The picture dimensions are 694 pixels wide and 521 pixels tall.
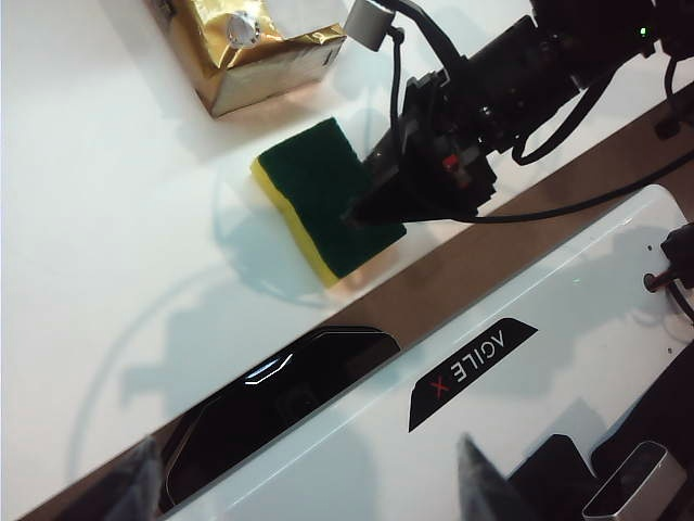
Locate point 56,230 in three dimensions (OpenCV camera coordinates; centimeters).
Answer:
(-18.3, -1.9, 30.2)

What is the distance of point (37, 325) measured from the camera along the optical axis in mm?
289

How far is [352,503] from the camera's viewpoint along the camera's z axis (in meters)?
0.34

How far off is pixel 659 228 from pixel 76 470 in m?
0.56

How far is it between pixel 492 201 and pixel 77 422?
354 mm

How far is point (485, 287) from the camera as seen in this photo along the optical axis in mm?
441

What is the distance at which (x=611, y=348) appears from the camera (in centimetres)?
46.2

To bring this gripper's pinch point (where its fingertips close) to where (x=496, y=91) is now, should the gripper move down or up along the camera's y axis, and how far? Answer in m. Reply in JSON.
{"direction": "up", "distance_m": 0.137}

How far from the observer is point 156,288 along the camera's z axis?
0.32 metres

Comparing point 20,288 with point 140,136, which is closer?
point 20,288

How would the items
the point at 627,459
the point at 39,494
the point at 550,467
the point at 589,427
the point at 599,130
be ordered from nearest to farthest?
1. the point at 39,494
2. the point at 627,459
3. the point at 550,467
4. the point at 589,427
5. the point at 599,130

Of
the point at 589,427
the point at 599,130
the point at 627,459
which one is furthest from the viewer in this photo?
the point at 599,130

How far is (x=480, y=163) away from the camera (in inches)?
10.64

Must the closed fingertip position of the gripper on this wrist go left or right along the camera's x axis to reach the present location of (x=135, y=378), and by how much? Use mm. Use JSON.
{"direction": "left", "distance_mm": 126}

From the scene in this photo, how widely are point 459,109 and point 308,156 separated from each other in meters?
0.11

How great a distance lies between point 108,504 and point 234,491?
0.875ft

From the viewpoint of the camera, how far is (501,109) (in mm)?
291

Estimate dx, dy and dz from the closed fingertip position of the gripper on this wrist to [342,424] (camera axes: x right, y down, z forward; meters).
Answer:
(-0.001, 0.078, 0.255)

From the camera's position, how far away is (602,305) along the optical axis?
468 millimetres

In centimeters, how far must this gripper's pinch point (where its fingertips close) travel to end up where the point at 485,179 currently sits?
21.7

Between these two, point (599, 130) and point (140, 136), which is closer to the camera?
point (140, 136)

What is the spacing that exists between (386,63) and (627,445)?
381mm

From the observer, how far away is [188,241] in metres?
0.33

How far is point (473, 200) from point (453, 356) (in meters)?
0.15

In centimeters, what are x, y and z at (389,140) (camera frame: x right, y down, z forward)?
(2.5, -8.9, 36.3)

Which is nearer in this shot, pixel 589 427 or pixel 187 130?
pixel 187 130

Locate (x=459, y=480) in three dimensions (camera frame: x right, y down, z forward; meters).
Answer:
(0.078, 0.165, 0.374)
